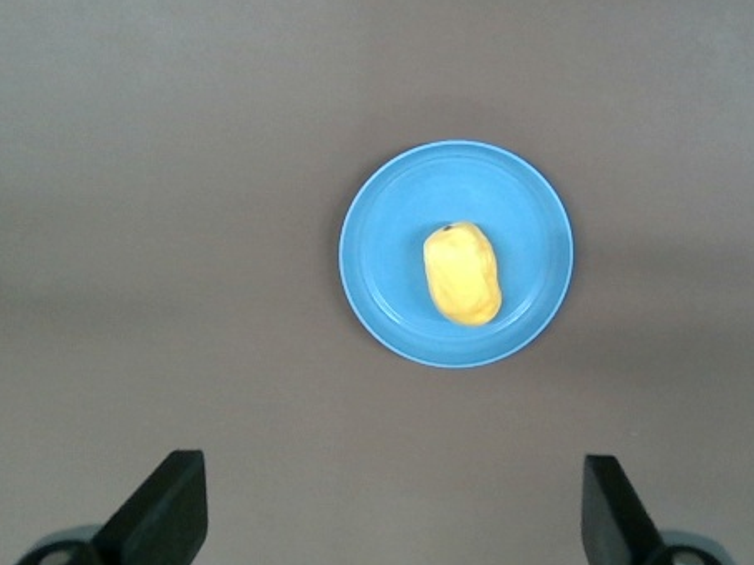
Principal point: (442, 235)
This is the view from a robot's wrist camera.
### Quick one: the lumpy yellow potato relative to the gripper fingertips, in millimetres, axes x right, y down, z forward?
(24, -45, 354)

